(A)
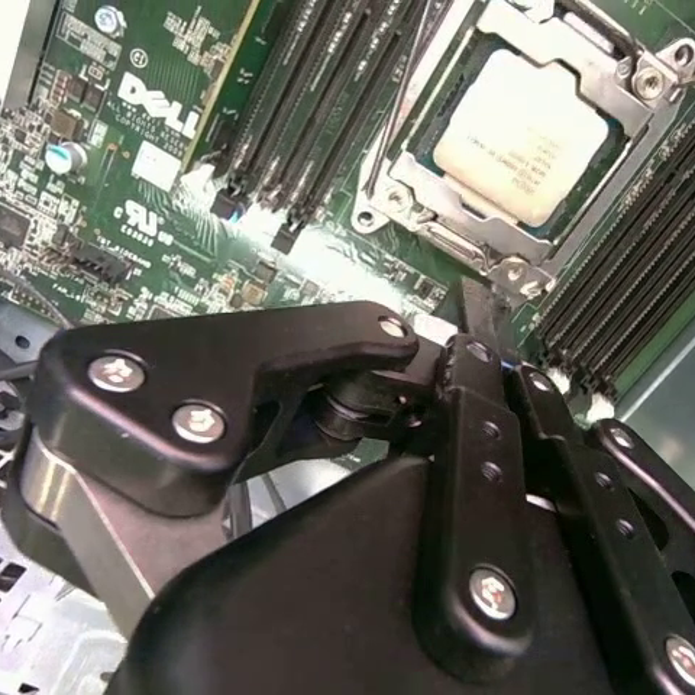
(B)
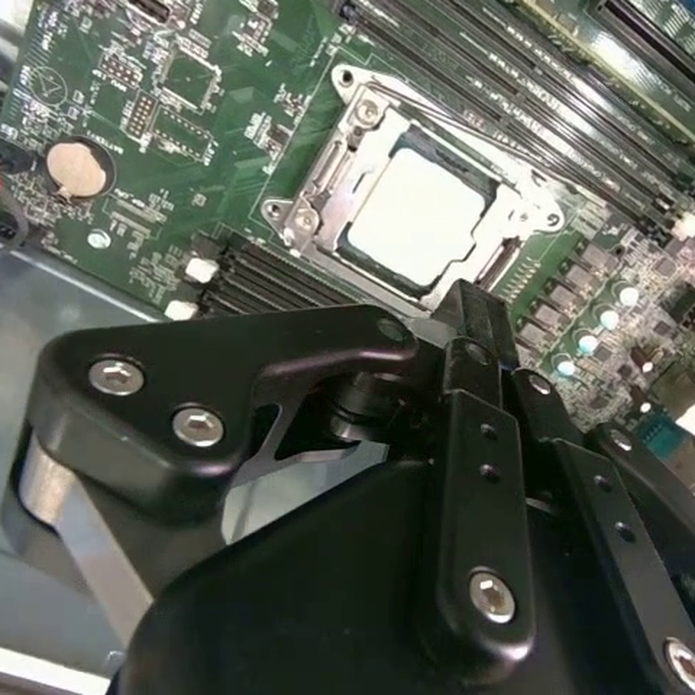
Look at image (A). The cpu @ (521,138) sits 17.6 centimetres from the camera.
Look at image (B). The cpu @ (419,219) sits 22.0 centimetres from the camera.
